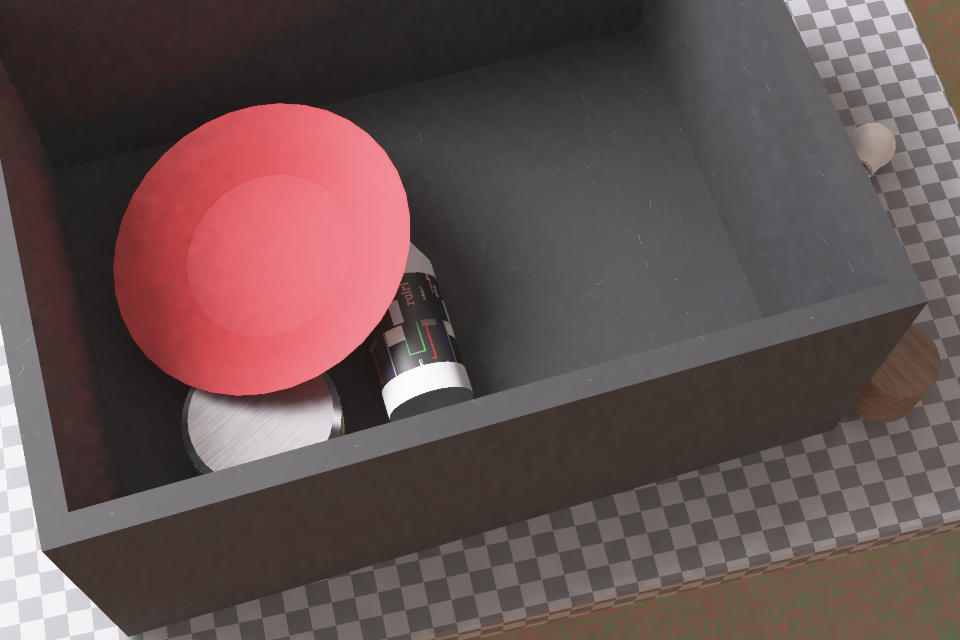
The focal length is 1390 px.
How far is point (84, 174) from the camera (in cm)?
83.8
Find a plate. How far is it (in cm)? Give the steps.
Position in the image: (261, 249)
Edges: (151, 360), (372, 138)
Apparent span = √((372 - 151)² + (360 - 138)²) = 313 px
Actual span ≈ 16.9 cm
Distance = focal length × actual span / apparent span = 1390 × 16.9 / 313 = 75.1 cm
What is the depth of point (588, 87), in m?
0.87
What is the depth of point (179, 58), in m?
0.78
